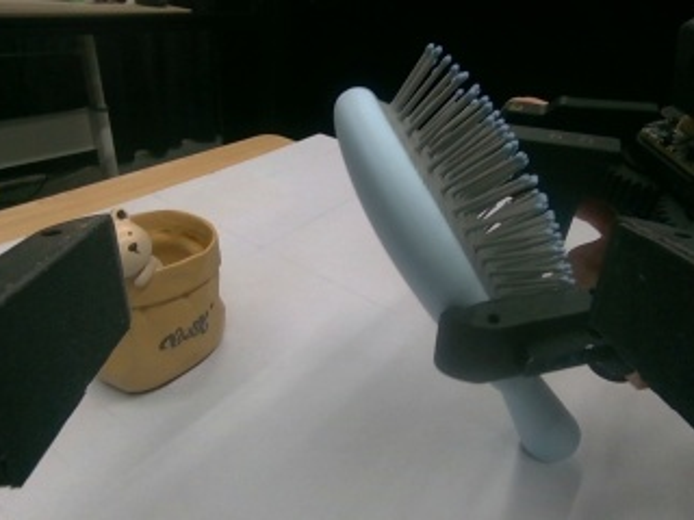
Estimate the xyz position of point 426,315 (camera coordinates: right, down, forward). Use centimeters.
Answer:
(5.9, 4.1, 35.2)

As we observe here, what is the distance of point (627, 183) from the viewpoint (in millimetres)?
162

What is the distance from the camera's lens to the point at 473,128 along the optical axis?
12.7cm

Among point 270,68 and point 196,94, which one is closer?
point 270,68

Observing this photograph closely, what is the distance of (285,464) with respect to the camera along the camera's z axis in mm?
236

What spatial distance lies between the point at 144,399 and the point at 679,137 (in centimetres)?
27.2

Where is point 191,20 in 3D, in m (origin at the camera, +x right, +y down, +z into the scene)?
(-0.417, -0.644, 1.251)

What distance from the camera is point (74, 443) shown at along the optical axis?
0.759 ft

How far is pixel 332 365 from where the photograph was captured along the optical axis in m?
0.297

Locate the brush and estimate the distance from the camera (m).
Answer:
(419, 185), 0.114 m

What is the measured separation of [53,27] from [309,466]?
1.149 m

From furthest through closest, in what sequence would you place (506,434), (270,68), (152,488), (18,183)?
(18,183), (270,68), (506,434), (152,488)

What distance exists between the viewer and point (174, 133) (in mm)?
2324

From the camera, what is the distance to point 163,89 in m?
2.176

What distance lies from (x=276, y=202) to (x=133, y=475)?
12.13 inches

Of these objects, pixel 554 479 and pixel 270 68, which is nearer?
pixel 554 479

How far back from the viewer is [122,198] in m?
0.473

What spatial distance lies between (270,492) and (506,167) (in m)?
0.183
